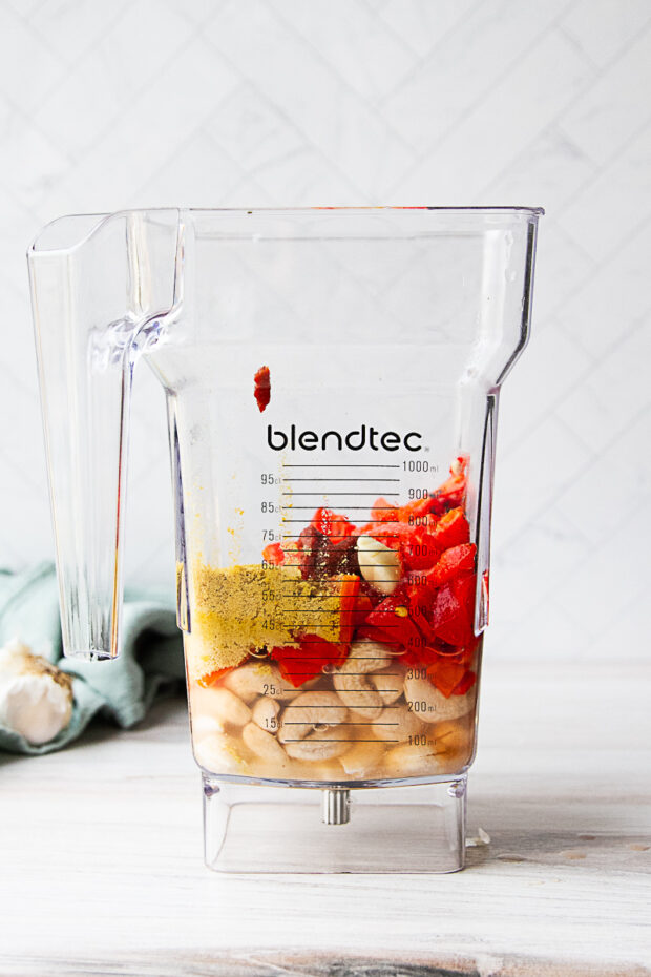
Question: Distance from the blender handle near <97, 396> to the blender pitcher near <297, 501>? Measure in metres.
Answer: Estimated: 0.076 metres.

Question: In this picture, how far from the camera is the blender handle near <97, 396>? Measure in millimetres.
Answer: That's 555 millimetres.

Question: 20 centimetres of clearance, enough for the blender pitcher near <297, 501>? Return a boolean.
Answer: true

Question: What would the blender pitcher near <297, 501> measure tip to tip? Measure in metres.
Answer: Around 0.225 metres, longest side.

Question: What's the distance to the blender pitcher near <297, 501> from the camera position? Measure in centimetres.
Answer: Depth: 55.8 centimetres.

